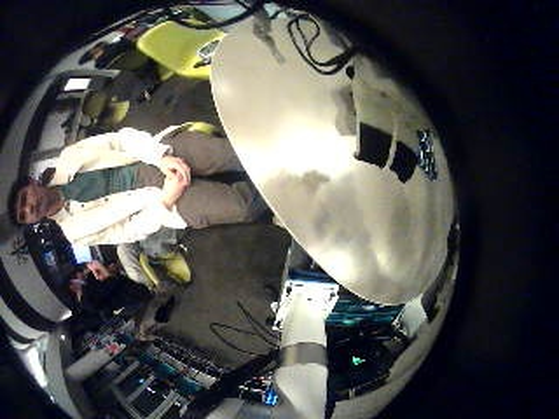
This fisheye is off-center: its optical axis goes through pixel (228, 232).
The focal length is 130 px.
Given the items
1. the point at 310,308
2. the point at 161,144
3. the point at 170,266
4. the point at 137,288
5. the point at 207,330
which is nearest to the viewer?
the point at 310,308

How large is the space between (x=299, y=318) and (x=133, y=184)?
705 millimetres

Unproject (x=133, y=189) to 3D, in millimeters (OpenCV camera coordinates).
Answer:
(-399, -184, 469)

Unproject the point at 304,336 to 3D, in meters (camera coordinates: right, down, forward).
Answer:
(0.135, 0.181, 0.167)

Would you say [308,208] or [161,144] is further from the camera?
[161,144]

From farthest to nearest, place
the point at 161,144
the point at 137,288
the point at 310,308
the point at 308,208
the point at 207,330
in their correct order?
the point at 207,330
the point at 137,288
the point at 161,144
the point at 310,308
the point at 308,208

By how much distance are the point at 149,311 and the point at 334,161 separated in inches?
49.97

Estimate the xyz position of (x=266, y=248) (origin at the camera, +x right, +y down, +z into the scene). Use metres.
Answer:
(0.324, 0.136, 1.057)

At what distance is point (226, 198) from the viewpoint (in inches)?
17.57

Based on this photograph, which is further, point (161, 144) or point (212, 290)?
point (212, 290)

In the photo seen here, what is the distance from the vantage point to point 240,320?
140.4 cm

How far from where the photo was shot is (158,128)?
108.9 cm

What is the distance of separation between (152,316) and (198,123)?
1.311 metres

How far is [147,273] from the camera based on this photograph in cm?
99.9

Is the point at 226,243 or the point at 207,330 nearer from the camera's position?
the point at 226,243

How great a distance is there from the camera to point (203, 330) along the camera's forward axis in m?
1.799

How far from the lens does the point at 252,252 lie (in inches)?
43.80

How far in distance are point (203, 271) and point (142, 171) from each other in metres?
1.166

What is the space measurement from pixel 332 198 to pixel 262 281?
3.730ft

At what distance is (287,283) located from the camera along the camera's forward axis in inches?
10.40

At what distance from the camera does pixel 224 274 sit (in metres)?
1.296

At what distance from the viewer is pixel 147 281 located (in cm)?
96.6

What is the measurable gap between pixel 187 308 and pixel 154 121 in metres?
2.525
